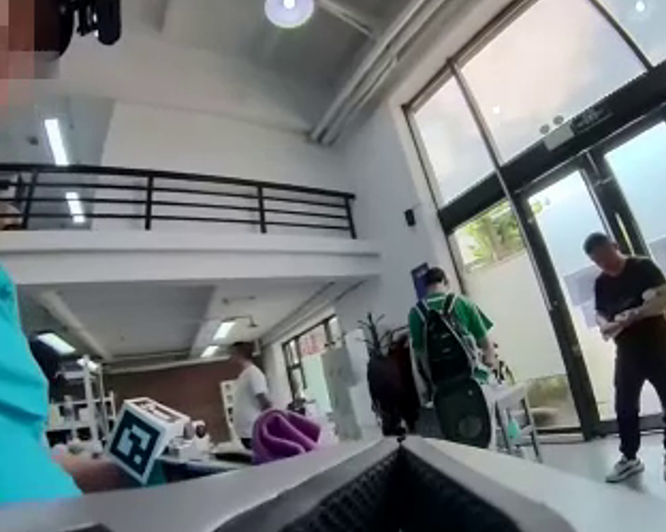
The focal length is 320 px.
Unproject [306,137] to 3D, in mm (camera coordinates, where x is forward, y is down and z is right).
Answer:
(4574, -1843, -425)

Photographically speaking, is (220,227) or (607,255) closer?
(607,255)

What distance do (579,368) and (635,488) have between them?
45.70 inches

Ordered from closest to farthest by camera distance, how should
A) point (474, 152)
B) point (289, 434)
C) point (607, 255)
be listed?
point (289, 434)
point (607, 255)
point (474, 152)

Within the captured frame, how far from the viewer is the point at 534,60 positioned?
2.403m

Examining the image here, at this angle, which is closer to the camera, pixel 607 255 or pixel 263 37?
pixel 607 255

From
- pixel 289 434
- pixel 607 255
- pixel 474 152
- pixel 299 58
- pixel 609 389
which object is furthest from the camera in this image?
pixel 299 58

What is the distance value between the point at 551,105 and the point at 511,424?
2729mm

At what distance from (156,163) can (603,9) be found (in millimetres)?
4630

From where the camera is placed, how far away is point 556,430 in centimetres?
223.1

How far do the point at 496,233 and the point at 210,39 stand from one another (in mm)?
4264

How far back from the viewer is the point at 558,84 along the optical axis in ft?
7.302

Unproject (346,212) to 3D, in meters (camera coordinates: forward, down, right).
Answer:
(4.363, -0.725, 0.177)

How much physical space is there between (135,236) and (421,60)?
3486 mm

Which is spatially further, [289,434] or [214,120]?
[214,120]

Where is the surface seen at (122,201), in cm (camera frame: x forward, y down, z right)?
(309.7, -64.2, -213.6)

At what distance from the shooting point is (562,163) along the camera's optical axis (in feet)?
7.316

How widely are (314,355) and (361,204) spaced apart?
10.216 ft

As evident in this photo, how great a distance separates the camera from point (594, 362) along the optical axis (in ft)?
6.607

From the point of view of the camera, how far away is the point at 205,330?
200.86 inches

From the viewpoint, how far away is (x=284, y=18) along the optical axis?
9.708ft

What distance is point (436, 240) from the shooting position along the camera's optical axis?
3.280 meters

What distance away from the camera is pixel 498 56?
275.9cm
